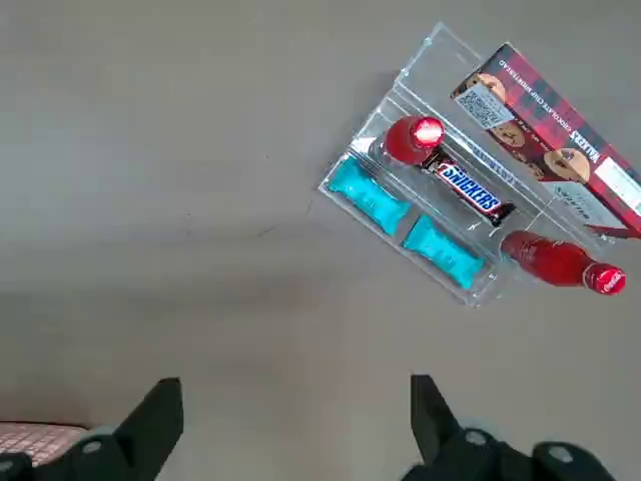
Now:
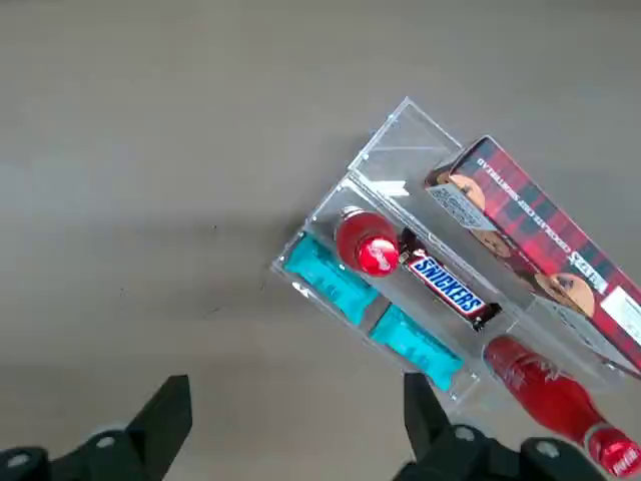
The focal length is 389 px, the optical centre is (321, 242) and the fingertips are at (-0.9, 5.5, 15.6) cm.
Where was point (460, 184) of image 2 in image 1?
[486, 81]
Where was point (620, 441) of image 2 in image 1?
[608, 269]
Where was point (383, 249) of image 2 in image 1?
[431, 135]
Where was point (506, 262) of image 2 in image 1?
[520, 153]
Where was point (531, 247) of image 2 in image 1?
[541, 128]
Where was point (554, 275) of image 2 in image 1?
[559, 149]
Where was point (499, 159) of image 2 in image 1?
[516, 61]
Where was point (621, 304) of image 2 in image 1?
[610, 170]
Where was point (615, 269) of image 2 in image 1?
[606, 143]
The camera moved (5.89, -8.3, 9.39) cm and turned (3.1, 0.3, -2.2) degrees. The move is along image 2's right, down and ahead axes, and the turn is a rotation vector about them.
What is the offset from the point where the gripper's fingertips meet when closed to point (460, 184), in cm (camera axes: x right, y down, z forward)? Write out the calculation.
Match in image 1: (486, 81)
Lens distortion: small
With the camera's turn undone = (486, 81) rotated by (-3.1, -0.3, 2.2) degrees = (486, 112)
Parallax in y = 112 - 184 = -72 px
Pixels from centre = 112 - 242 = -130 px
Depth = (focal length × move down - pixels from centre × move ahead) / parallax = (389 × (-8.3) - (-130) × 9.39) / (-72) = (-3228.7 - (-1220.7)) / (-72) = -2008 / (-72) = 27.9 cm
Right of the camera = (x - centre x) × depth / focal length = (460 - 321) × 27.9 / 389 = 10.0 cm
Down from the camera = (y - centre y) × depth / focal length = (184 - 242) × 27.9 / 389 = -4.2 cm
Offset = (right, down, depth) - fingertips = (10.0, -4.2, 27.9) - (-0.9, 5.5, 15.6) = (10.9, -9.7, 12.3) cm
Is that point where the fingertips would close? no
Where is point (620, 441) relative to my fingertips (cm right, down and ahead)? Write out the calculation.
Match in image 1: (608, 269)
Lens distortion: small
With the camera's turn undone = (608, 269) rotated by (-3.1, -0.3, 2.2) degrees = (605, 301)
Parallax in y = 301 - 441 = -140 px
Pixels from centre = 301 - 242 = 59 px
Depth = (focal length × move down - pixels from centre × move ahead) / parallax = (389 × (-8.3) - 59 × 9.39) / (-140) = (-3228.7 - 554.01) / (-140) = -3782.71 / (-140) = 27.0 cm
Right of the camera ≈ 20.9 cm
Down from the camera ≈ 13.9 cm
Offset = (right, down, depth) - fingertips = (20.9, 13.9, 27.0) - (-0.9, 5.5, 15.6) = (21.8, 8.4, 11.4) cm
Is that point where the fingertips would close? no
